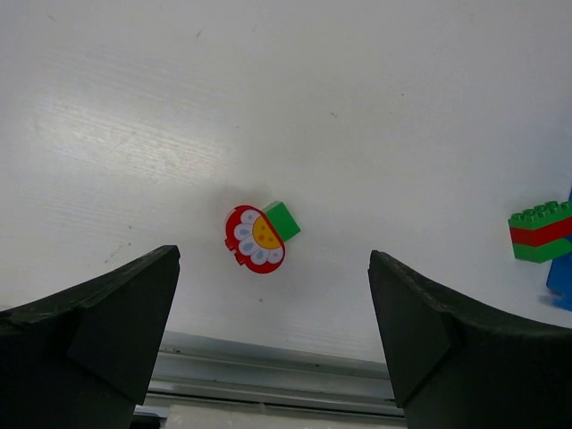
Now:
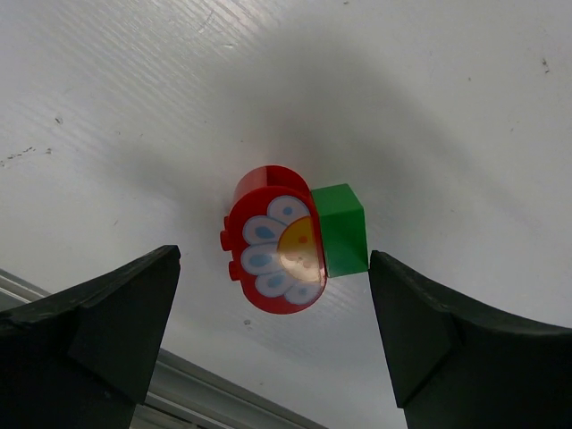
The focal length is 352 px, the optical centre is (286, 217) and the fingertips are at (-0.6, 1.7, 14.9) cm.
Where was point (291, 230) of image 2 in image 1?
[255, 225]
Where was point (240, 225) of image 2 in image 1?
[232, 232]
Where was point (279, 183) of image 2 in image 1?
[242, 209]
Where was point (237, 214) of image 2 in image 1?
[228, 228]
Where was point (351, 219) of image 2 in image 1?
[280, 208]
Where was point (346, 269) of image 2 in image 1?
[290, 234]
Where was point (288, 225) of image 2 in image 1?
[253, 224]
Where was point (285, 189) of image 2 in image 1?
[245, 207]
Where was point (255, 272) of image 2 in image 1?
[248, 253]
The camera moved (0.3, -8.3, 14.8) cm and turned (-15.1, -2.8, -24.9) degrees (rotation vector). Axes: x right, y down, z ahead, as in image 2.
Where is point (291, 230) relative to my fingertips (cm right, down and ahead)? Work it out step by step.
In image 1: (255, 225)
Lens distortion: small
With the camera's turn undone = (255, 225) rotated by (15.1, 2.8, 24.9) degrees = (291, 123)
Parallax in y = 123 - 230 = -107 px
Pixels from centre = 123 - 217 = -94 px
Depth = (focal length · move down - pixels from centre · move ahead) / parallax = (352 · (-8.3) - (-94) · 14.8) / (-107) = (-2921.6 - (-1391.2)) / (-107) = -1530.4 / (-107) = 14.3 cm
Right of the camera = (x - centre x) · depth / focal length = (291 - 286) · 14.3 / 352 = 0.2 cm
Down from the camera = (y - centre y) · depth / focal length = (230 - 217) · 14.3 / 352 = 0.5 cm
From the fingertips = (right, down, depth) - fingertips = (0.2, 0.5, 14.3) - (-0.6, 1.7, 14.9) = (0.8, -1.2, -0.6) cm
Between the fingers? maybe
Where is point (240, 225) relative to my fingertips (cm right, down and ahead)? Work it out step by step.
In image 1: (232, 232)
Lens distortion: small
With the camera's turn undone = (232, 232) rotated by (15.1, 2.8, 24.9) degrees = (267, 120)
Parallax in y = 120 - 225 = -105 px
Pixels from centre = 120 - 217 = -97 px
Depth = (focal length · move down - pixels from centre · move ahead) / parallax = (352 · (-8.3) - (-97) · 14.8) / (-105) = (-2921.6 - (-1435.6)) / (-105) = -1486 / (-105) = 14.2 cm
Right of the camera = (x - centre x) · depth / focal length = (240 - 286) · 14.2 / 352 = -1.9 cm
Down from the camera = (y - centre y) · depth / focal length = (225 - 217) · 14.2 / 352 = 0.3 cm
From the fingertips = (right, down, depth) - fingertips = (-1.9, 0.3, 14.2) - (-0.6, 1.7, 14.9) = (-1.3, -1.4, -0.7) cm
Between the fingers? maybe
